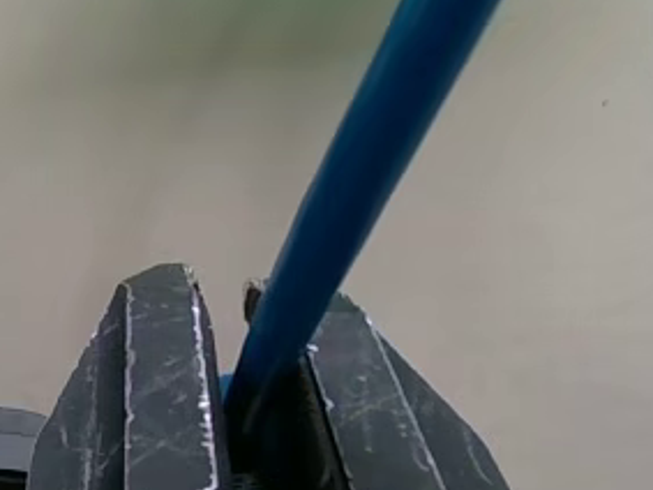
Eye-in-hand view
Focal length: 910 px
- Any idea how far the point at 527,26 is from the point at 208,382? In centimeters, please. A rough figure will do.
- approximately 13 cm
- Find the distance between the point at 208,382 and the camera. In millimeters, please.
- approximately 74 mm
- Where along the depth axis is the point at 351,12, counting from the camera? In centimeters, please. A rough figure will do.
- approximately 20 cm
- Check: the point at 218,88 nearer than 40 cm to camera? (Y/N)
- Y
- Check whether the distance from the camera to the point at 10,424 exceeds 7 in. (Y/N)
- N
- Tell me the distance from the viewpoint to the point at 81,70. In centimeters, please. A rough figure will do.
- approximately 22 cm
